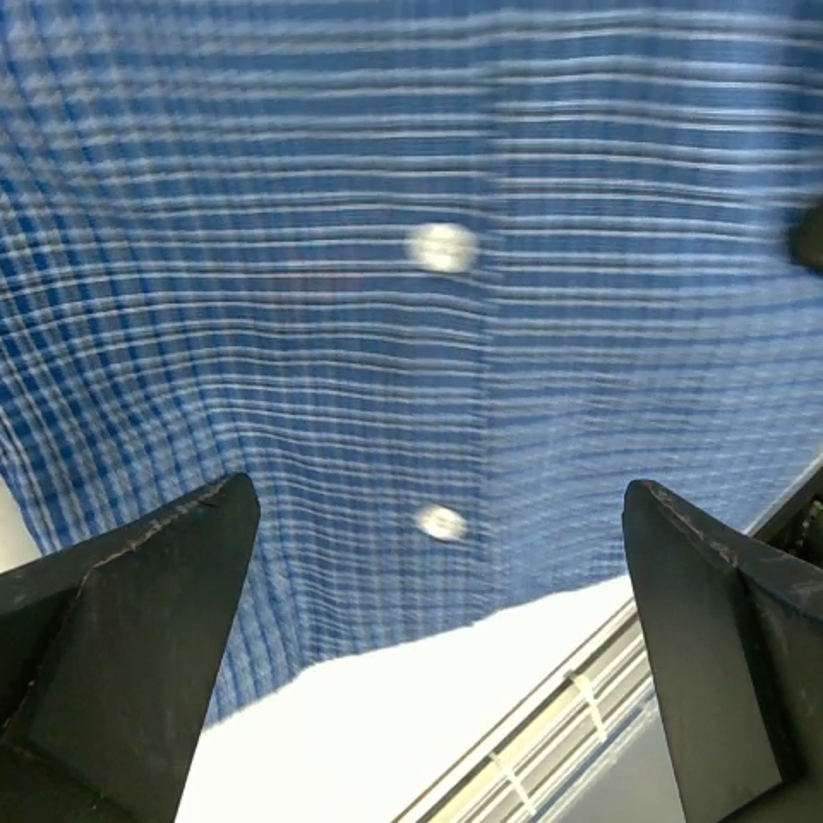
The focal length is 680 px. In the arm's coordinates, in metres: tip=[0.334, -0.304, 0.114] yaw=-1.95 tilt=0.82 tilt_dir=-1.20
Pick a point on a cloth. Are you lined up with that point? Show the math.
Cloth: pixel (186, 283)
Going straight down, the gripper lands at: (318, 419)
Offset right in the image ≈ -0.030 m
Offset up in the image ≈ 0.041 m
Image right, in the arm's axes = (cos(yaw), sin(yaw)) = (cos(-1.95), sin(-1.95)) = (-0.370, -0.929)
Image up, in the arm's axes = (-sin(yaw), cos(yaw)) = (0.929, -0.370)
Move = offset right * image right + offset up * image up = -0.030 * (-0.370, -0.929) + 0.041 * (0.929, -0.370) = (0.049, 0.013) m
Target = tip + move = (0.334, -0.304) + (0.049, 0.013) = (0.383, -0.291) m
Length of the move = sqrt(0.049^2 + 0.013^2) = 0.051 m
Lined up (within 0.02 m)? 0.051 >= 0.02, so no
